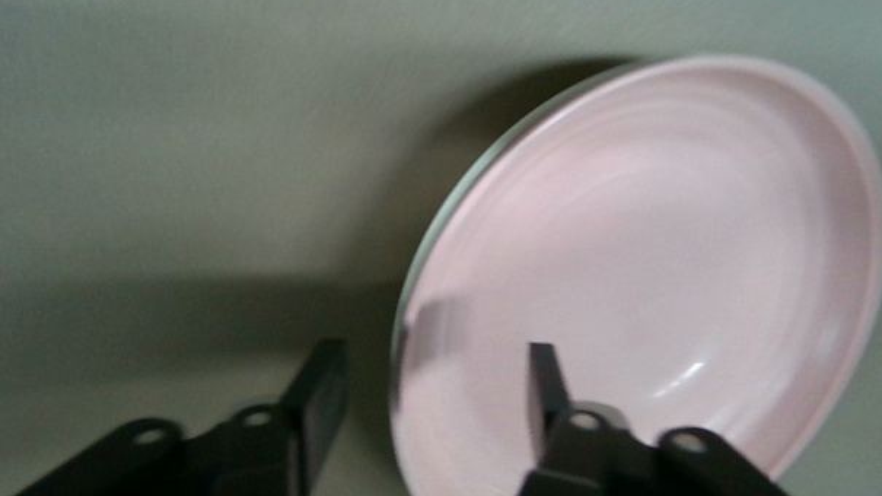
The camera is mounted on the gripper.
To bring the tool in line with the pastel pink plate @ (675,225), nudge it right.
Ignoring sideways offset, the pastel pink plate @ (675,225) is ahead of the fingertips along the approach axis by 5 centimeters.
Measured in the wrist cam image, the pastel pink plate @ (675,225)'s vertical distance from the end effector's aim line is 4 centimeters up.
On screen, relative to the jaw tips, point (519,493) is lower.
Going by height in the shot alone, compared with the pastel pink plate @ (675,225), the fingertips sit lower.
